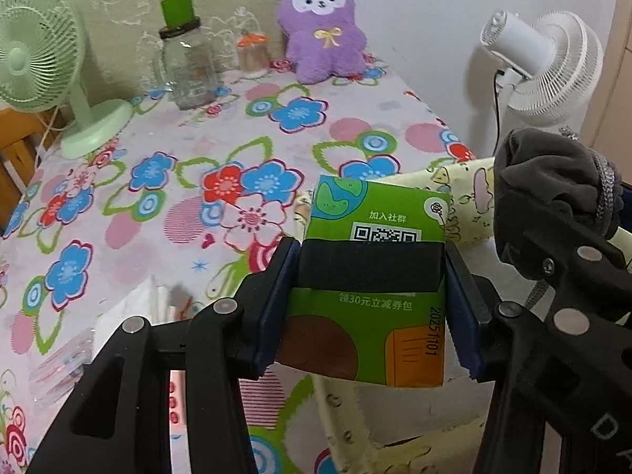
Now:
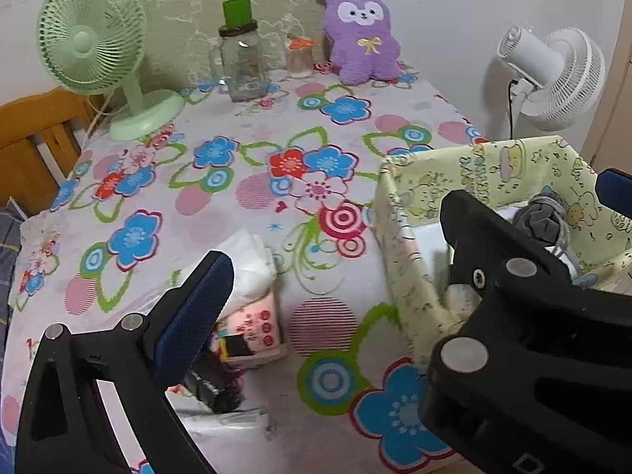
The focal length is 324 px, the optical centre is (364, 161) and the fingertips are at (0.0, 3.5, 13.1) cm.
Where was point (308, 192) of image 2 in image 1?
[240, 221]
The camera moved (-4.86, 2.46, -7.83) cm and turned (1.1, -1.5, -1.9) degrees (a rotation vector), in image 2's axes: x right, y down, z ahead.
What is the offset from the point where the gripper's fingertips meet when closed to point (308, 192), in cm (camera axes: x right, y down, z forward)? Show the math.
Match in image 1: (240, 221)
Lens distortion: too large to triangulate
Depth: about 37.4 cm
Right of the camera: about -6.6 cm
Down from the camera: about 3.5 cm
From the fingertips = (right, down, depth) - fingertips = (-6.6, 3.5, 37.4) - (0.0, 3.5, 13.1) = (-6.6, 0.0, 24.3) cm
Between the fingers? no
